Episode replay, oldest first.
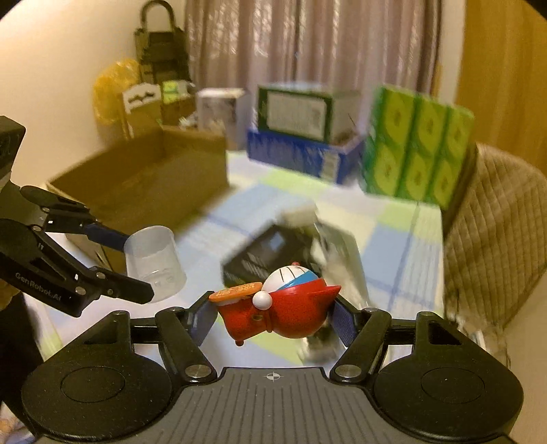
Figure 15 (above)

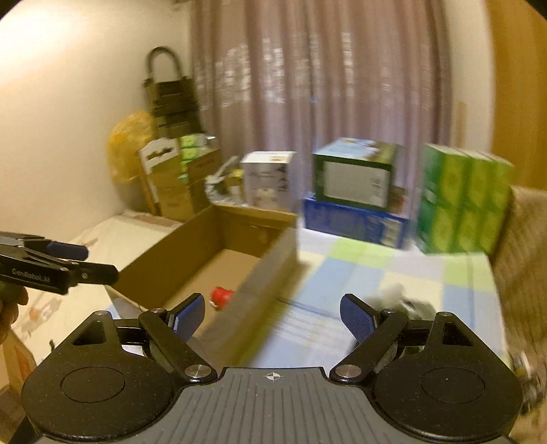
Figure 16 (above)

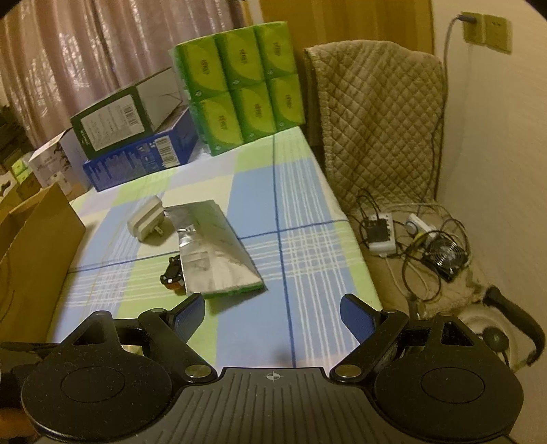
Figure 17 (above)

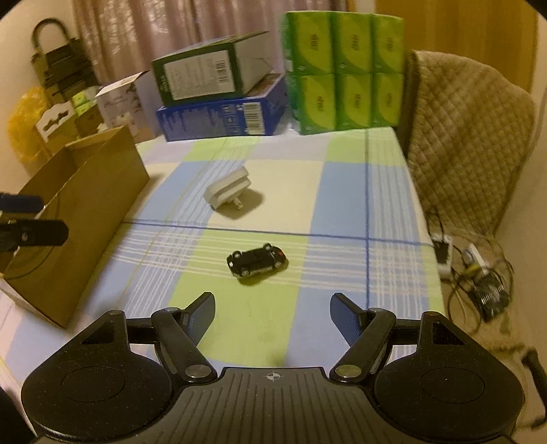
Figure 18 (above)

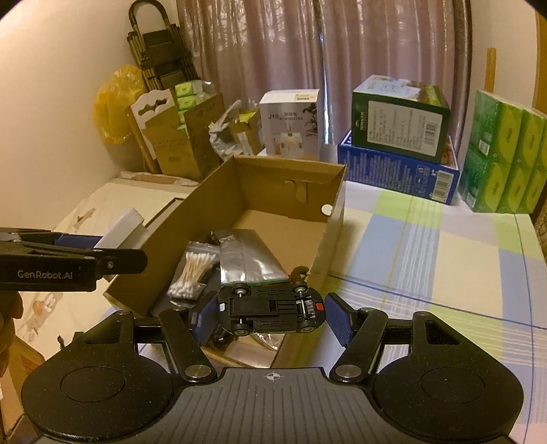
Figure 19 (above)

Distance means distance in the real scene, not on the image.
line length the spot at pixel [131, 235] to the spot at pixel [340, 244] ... 0.349 m.
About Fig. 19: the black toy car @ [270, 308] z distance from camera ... 0.132 m.
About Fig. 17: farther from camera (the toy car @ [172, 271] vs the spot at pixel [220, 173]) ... The spot at pixel [220, 173].
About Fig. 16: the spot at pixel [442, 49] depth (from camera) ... 0.873 m.
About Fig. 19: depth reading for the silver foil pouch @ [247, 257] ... 0.329 m.
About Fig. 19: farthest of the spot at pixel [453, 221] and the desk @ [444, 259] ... The spot at pixel [453, 221].
